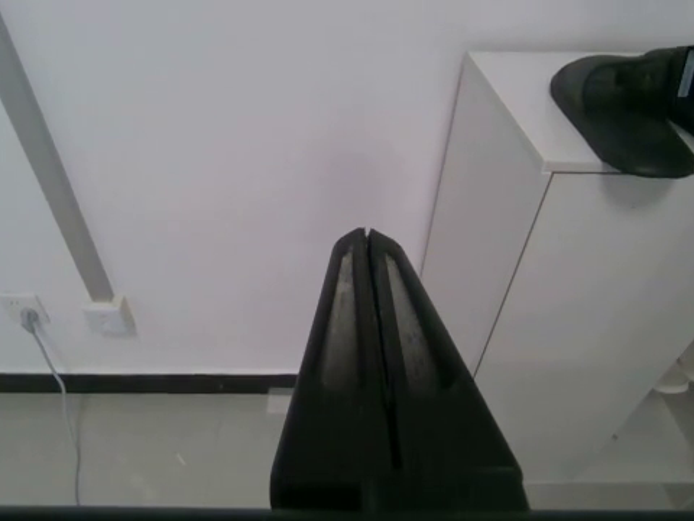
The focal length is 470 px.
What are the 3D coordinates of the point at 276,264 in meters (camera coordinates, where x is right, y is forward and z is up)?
(-0.101, 0.652, -0.005)

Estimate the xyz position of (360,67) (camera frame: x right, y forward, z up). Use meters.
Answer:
(0.012, 0.492, 0.201)

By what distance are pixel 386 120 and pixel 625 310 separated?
304mm

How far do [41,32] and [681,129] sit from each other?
0.568m

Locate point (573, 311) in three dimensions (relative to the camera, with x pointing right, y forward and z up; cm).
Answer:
(19.2, 40.8, -4.4)

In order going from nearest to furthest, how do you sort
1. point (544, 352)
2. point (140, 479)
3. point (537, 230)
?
1. point (537, 230)
2. point (544, 352)
3. point (140, 479)

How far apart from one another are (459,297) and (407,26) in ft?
0.919

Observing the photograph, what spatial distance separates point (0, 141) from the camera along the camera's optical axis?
50.7 centimetres

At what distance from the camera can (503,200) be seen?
38.3 cm

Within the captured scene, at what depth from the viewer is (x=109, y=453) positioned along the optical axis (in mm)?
754

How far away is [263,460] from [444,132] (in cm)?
58.7

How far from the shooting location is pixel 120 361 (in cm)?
77.3

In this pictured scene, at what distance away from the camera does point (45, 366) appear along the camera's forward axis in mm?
770

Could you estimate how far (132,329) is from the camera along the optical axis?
722 millimetres

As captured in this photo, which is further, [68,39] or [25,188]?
[25,188]

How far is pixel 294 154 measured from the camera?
0.546 m

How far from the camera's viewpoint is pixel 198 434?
0.787 metres

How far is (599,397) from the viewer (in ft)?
1.696

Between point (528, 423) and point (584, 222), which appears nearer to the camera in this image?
point (584, 222)

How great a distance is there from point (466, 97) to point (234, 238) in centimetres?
33.2

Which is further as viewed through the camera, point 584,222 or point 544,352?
point 544,352

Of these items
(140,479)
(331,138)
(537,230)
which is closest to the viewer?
(537,230)

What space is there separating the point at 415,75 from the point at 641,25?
0.236 metres
